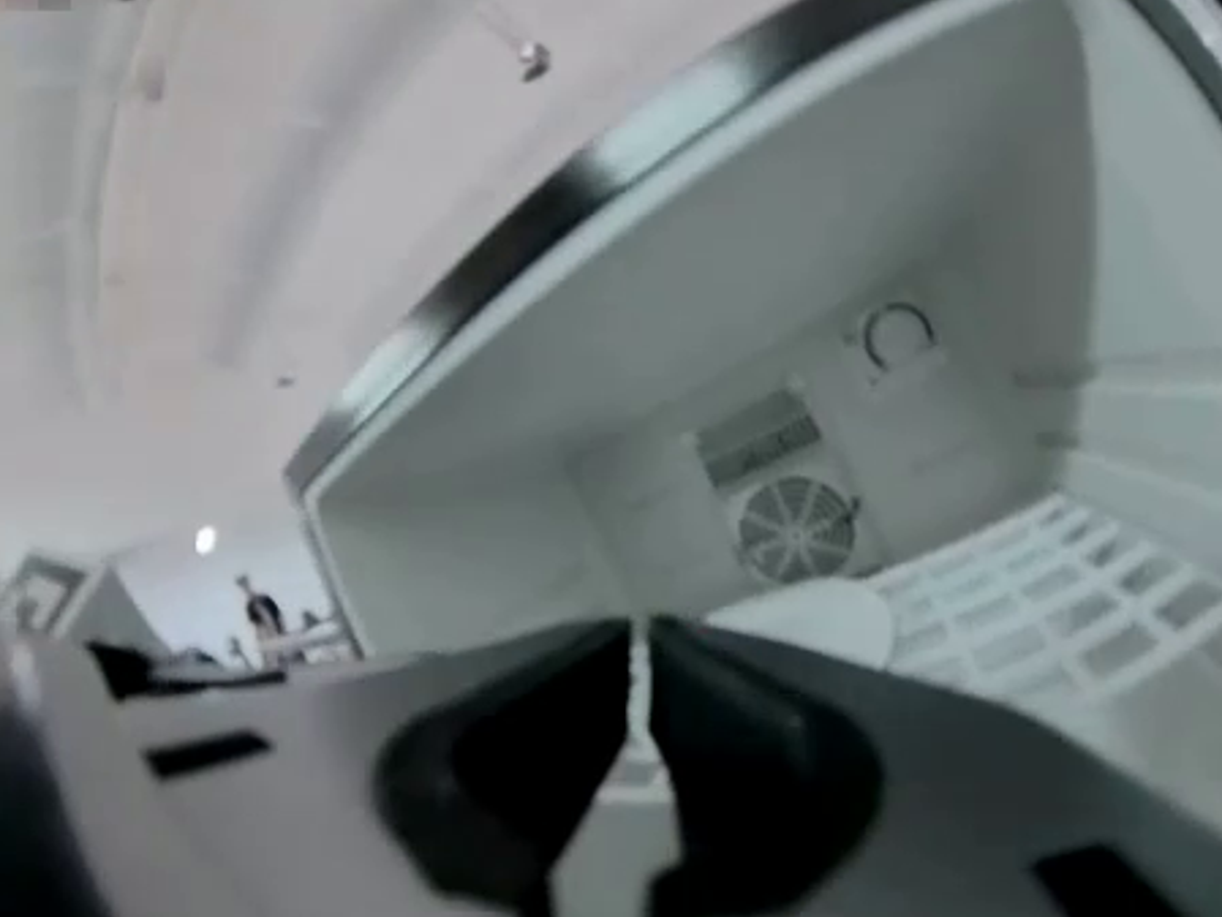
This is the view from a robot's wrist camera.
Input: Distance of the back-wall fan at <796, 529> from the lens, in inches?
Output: Roughly 10.7 inches
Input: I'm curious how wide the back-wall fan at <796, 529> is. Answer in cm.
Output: Roughly 8.0 centimetres
